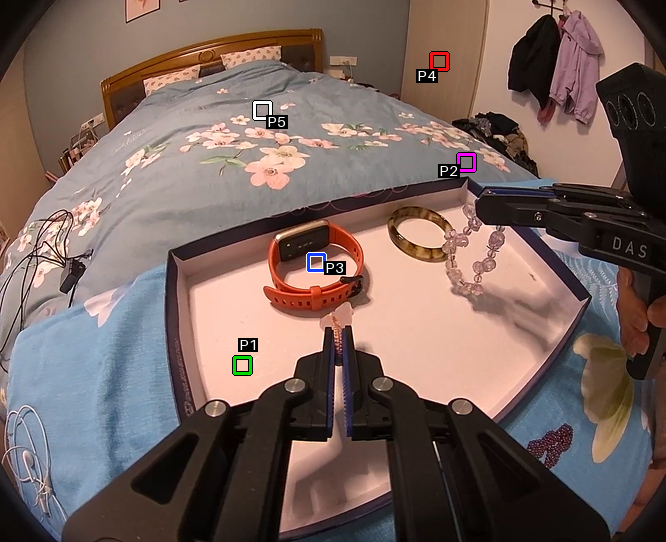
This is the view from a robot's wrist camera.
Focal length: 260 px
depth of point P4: 147.8 centimetres
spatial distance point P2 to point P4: 180.1 centimetres
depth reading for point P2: 55.5 centimetres
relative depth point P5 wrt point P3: 60.1 centimetres
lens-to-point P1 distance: 13.9 centimetres
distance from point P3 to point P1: 9.2 centimetres
